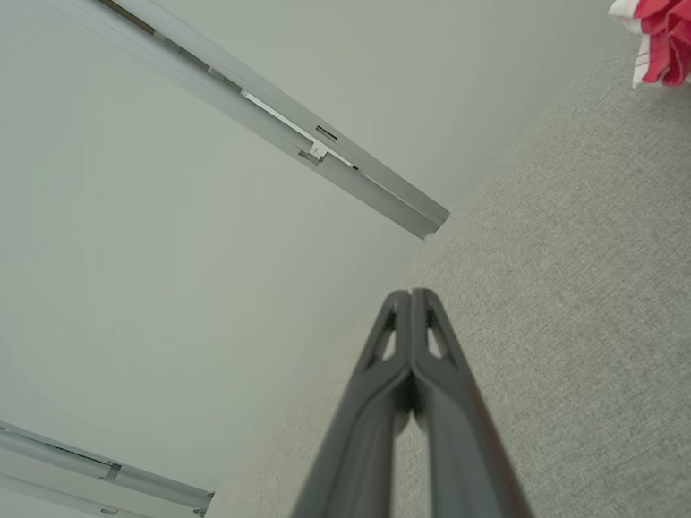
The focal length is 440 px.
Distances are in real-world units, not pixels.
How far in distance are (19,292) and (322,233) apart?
626 millimetres

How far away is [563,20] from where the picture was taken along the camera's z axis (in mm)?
592

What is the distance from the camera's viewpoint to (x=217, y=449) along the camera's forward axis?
1.165 metres

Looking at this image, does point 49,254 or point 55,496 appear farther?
point 55,496

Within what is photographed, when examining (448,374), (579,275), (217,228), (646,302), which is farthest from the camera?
(217,228)

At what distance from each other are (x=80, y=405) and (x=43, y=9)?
33.64 inches

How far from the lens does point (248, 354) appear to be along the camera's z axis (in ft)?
3.223

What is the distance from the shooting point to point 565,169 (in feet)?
0.897

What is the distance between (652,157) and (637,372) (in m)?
0.118

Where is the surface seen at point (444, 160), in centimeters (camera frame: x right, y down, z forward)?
(16.3, -16.2, 71.7)

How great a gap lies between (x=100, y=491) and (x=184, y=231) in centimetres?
81.1

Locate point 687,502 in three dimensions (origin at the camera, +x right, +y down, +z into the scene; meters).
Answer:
(0.113, 0.081, 0.131)

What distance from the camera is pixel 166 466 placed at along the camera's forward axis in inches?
47.90

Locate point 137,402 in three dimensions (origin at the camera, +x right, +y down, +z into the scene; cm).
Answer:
(-48.6, 33.7, 108.3)

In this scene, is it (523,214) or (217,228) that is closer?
(523,214)

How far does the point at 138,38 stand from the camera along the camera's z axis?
26.43 inches

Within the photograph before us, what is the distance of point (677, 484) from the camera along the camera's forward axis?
13.6 cm

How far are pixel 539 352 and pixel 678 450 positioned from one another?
7.9 centimetres

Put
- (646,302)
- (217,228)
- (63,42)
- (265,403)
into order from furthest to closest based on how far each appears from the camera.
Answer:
1. (265,403)
2. (217,228)
3. (63,42)
4. (646,302)

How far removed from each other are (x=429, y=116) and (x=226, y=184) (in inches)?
14.07

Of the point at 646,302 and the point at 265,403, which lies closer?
the point at 646,302

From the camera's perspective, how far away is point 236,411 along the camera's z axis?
3.548 ft

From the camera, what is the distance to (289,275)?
0.867 meters
